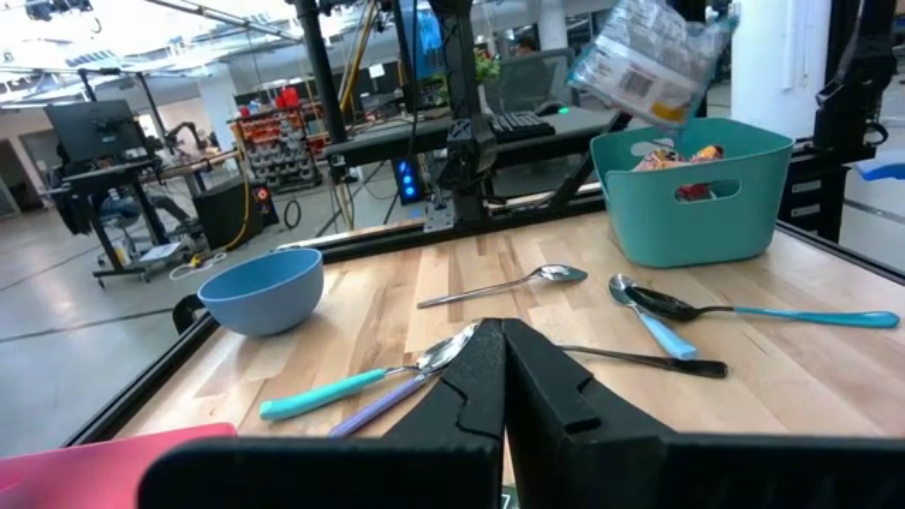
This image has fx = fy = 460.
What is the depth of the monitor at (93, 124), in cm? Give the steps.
True size: about 37.7 cm
Edge pixels: (91, 102), (97, 158)
Size in the image = sqrt((97 - 91)^2 + (158 - 102)^2) = 56 px
Depth = focal length * true size / size in the image = 460 * 37.7 / 56 = 309.7 cm
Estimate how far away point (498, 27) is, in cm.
403.7
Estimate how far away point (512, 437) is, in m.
0.089
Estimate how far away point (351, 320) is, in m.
0.537
